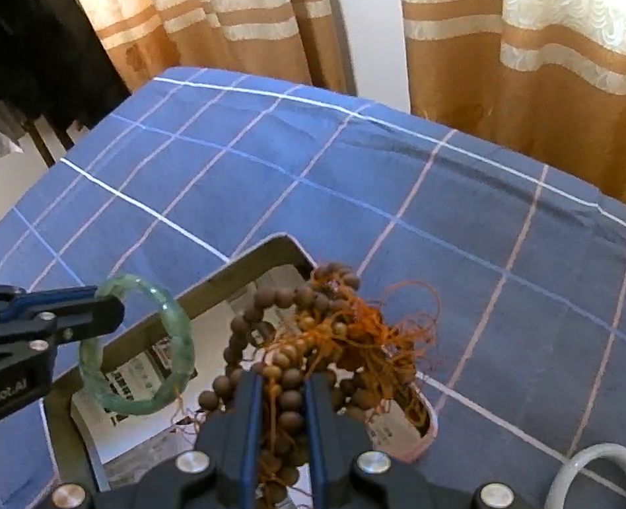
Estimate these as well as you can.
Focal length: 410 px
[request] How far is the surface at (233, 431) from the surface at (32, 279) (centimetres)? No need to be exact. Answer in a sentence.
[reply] The distance from the surface at (233, 431) to the surface at (32, 279) is 37 cm.
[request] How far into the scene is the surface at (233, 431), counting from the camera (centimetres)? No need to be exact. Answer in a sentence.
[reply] From the viewpoint of this photo, the surface at (233, 431) is 8 cm away.
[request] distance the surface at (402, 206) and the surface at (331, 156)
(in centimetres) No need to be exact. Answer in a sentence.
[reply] The surface at (331, 156) lies at a distance from the surface at (402, 206) of about 8 cm.
